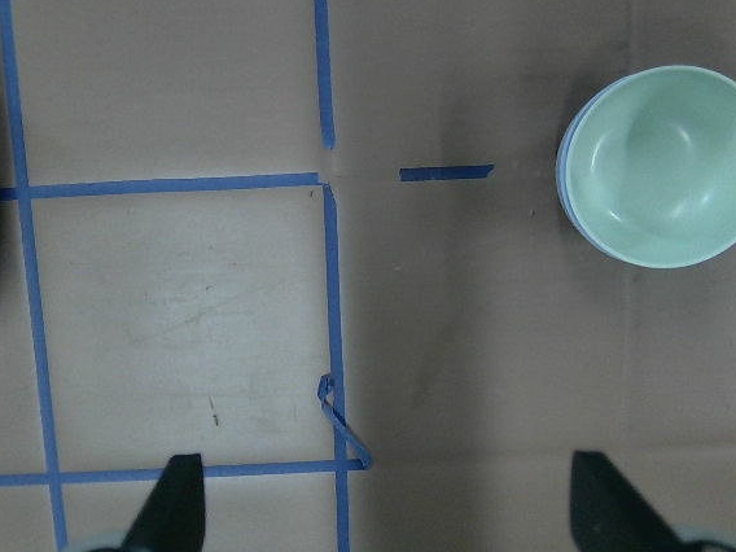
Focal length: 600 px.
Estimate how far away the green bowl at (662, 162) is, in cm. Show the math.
Physical size ≈ 13.8 cm
Opposite edges: (655, 68), (655, 267)
Apparent size = 267 − 68 = 199 px
Distance = focal length × physical size / apparent size = 600 × 13.8 / 199 = 41.6 cm
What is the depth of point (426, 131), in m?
0.467
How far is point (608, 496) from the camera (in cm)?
12.5
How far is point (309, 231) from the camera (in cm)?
47.6
